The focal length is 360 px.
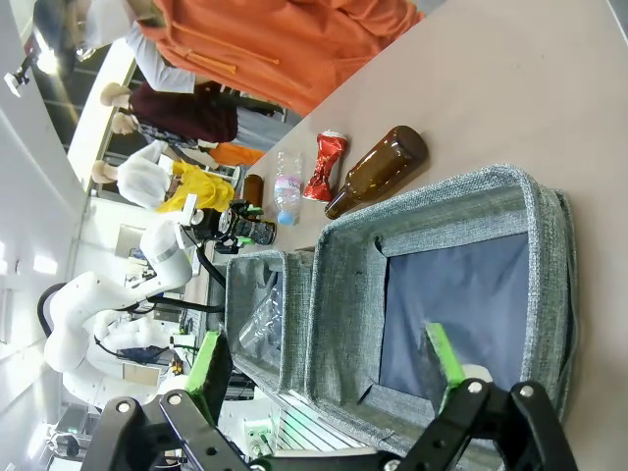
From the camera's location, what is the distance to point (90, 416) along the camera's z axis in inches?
170.73

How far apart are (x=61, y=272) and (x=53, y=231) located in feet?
2.743

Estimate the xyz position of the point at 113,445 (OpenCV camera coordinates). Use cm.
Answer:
(-5.2, 5.2, 7.1)

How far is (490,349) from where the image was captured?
281 mm

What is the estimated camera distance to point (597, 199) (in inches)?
8.48

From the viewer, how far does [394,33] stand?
24.45 inches

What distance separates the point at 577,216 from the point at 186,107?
2.146 metres

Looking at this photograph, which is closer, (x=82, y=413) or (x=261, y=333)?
(x=261, y=333)

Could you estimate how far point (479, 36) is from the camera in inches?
13.63

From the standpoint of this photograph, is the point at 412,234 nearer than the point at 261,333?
Yes

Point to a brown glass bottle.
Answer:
(378,167)

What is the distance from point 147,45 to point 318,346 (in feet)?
3.483

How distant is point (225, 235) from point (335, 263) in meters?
0.461

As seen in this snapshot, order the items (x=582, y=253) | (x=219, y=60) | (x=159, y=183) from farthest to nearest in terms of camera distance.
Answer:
(x=159, y=183)
(x=219, y=60)
(x=582, y=253)

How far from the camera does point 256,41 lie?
633mm

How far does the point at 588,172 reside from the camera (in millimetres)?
223

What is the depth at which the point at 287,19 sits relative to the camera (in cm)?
58.5

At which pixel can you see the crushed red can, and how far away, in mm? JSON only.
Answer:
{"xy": [324, 165], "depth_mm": 593}

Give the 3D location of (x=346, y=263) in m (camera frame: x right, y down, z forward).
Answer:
(0.041, 0.026, 0.455)
